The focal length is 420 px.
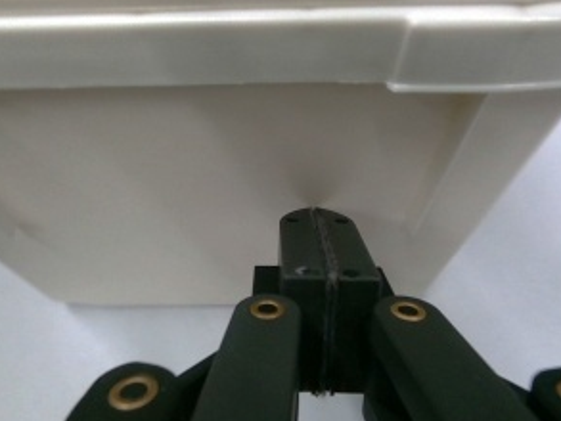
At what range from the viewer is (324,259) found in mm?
84

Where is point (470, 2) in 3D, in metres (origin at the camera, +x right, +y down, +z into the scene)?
(0.034, -0.037, 0.074)

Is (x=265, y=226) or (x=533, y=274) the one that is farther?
(x=533, y=274)

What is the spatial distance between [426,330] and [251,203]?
0.172ft

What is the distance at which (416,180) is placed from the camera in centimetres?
10.8

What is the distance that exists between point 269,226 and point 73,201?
0.195 ft

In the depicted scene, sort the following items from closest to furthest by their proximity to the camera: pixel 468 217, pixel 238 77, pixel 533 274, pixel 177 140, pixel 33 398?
pixel 238 77, pixel 177 140, pixel 468 217, pixel 33 398, pixel 533 274

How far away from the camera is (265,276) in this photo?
94mm

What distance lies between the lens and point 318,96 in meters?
0.076

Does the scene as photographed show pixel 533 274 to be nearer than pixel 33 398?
No

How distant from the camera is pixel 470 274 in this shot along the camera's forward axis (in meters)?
0.178

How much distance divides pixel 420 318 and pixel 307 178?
39 millimetres

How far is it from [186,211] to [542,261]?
0.152m

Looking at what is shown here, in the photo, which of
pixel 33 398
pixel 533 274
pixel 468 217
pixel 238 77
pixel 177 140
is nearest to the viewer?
pixel 238 77

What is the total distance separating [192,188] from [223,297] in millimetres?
69

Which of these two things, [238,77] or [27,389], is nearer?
[238,77]

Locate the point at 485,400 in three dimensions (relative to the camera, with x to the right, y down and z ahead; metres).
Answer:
(0.026, 0.025, 0.054)

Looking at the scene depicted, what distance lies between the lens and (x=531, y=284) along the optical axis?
0.175m

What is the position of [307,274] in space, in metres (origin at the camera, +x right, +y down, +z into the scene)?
(0.005, 0.012, 0.079)

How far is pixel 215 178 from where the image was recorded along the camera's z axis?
0.097m

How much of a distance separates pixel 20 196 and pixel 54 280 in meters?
0.053

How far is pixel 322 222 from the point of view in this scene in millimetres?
99

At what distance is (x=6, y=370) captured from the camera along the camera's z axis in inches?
6.39
